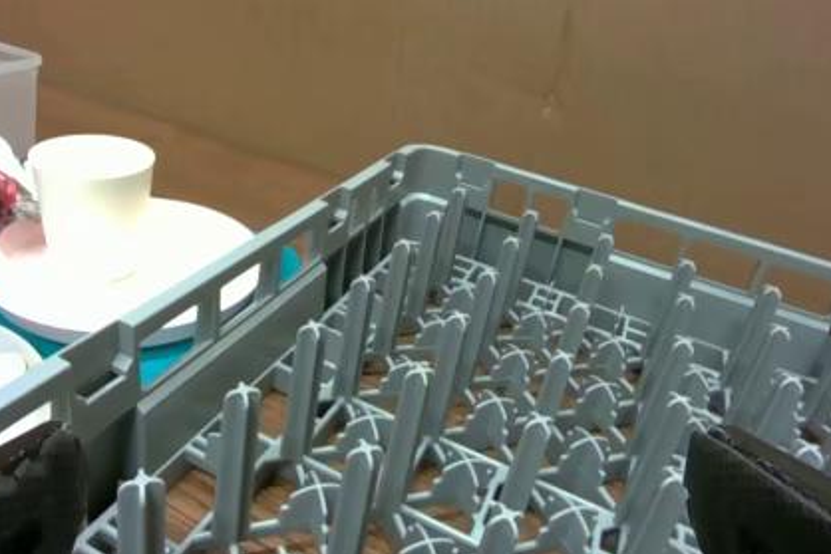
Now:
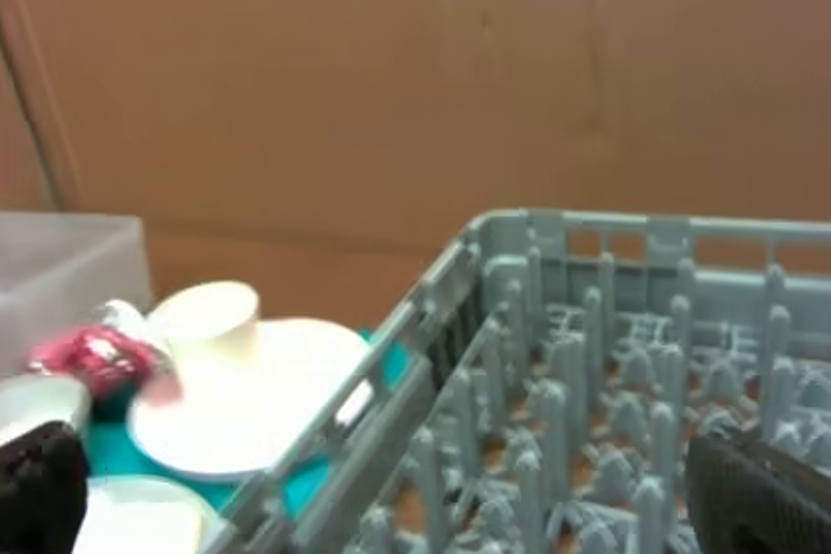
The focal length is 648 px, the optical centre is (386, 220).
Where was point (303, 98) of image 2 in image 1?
out of view
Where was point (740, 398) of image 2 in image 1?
[621, 378]
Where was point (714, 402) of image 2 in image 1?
[597, 375]
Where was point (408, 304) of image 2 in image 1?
[323, 203]
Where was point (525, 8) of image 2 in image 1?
out of view
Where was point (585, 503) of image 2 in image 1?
[453, 442]
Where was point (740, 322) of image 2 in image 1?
[634, 313]
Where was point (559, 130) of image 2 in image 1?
[511, 86]
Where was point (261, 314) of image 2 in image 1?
[152, 187]
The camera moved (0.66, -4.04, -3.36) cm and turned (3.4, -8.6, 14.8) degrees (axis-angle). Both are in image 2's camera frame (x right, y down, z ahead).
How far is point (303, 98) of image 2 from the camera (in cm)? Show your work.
In image 1: out of view, so can't triangulate
Depth ≈ 74.7 cm
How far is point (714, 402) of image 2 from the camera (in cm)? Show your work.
In image 1: (597, 375)
Lens distortion: small
Corrected for the turn = (597, 375) rotated by (-3.4, 8.6, -14.8) degrees = (756, 350)
Shift in y = 350 - 402 = -52 px
Pixels from centre = 350 - 220 = 130 px
Depth = (focal length × move down - pixels from centre × move ahead) / shift = (648 × (-4.04) - 130 × (-3.36)) / (-52) = (-2617.92 - (-436.8)) / (-52) = -2181.12 / (-52) = 41.9 cm
